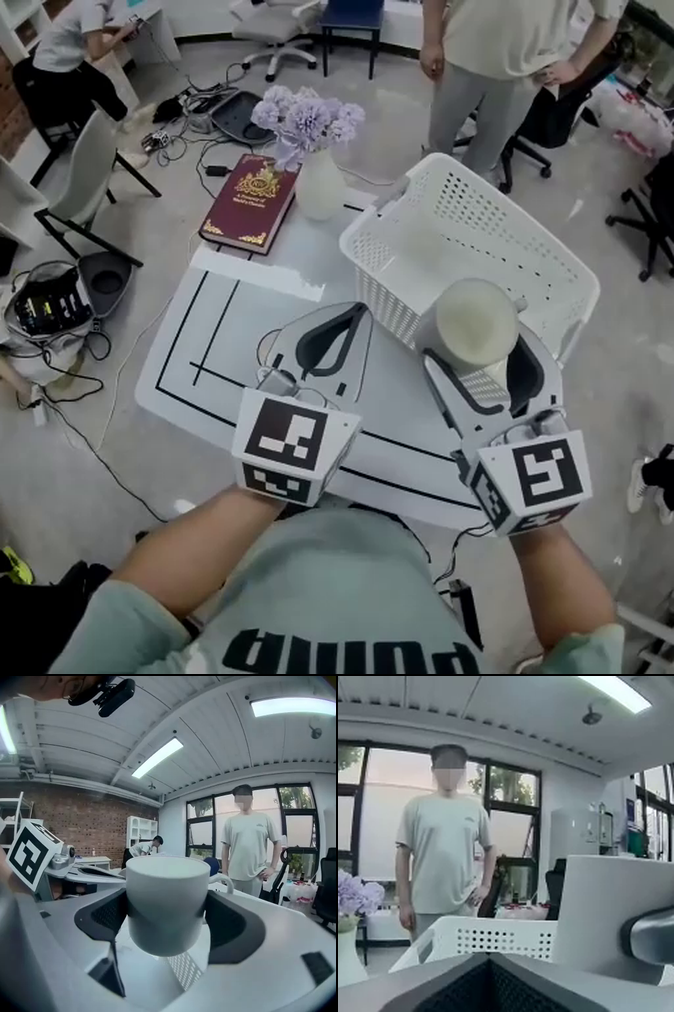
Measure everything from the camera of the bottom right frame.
In this picture, how far from the camera is the spot at pixel (505, 916)? 2.52 metres
How far into the scene is the spot at pixel (411, 747), counting from the camera? 2.48 metres
State how much farther from the camera the spot at pixel (589, 735) is than the spot at pixel (381, 891). 2.33 metres
What is the true 3D distance from the spot at pixel (364, 784) to the spot at pixel (381, 891)? 2.56 metres
Please compute the straight-line distance between the spot at pixel (411, 747) and the spot at pixel (379, 708). 0.66 metres
Tell me which of the spot at pixel (611, 740) and the spot at pixel (364, 784) sits nearer to the lens. the spot at pixel (364, 784)
What's the spatial distance between the spot at pixel (611, 740) and the spot at pixel (505, 916)? 2.88 metres
